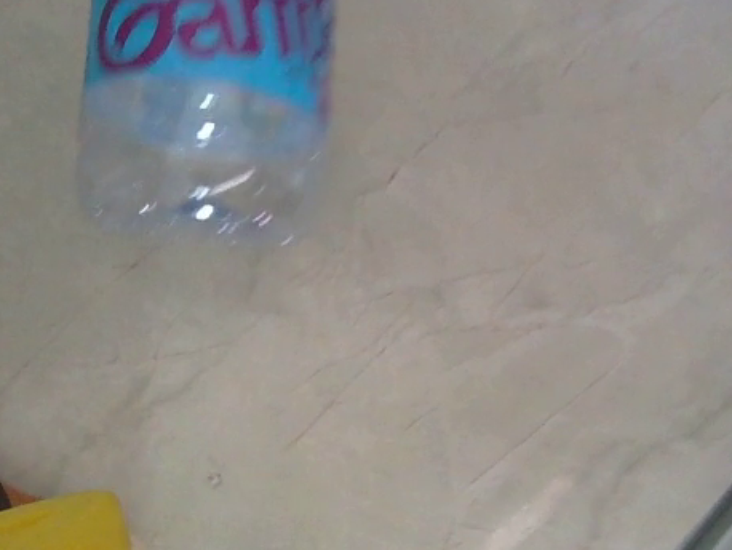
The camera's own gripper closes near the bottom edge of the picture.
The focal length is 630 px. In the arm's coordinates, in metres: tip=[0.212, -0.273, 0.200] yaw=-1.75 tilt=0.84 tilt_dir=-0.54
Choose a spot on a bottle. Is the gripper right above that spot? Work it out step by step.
Bottle: at (208, 91)
Spot straight below the gripper: (272, 504)
Gap right in the picture ≈ -0.040 m
Gap up in the picture ≈ 0.104 m
Picture right, in the arm's axes = (cos(yaw), sin(yaw)) = (cos(-1.75), sin(-1.75)) = (-0.178, -0.984)
Picture up, in the arm's axes = (-sin(yaw), cos(yaw)) = (0.984, -0.178)
Move = gap right × picture right + gap up × picture up = -0.040 × (-0.178, -0.984) + 0.104 × (0.984, -0.178) = (0.109, 0.021) m
Goal = tip + move = (0.212, -0.273) + (0.109, 0.021) = (0.321, -0.252) m
Length of the move = √(0.109² + 0.021²) = 0.111 m
Lined up (within 0.02 m)? 0.111 ≥ 0.02, so no
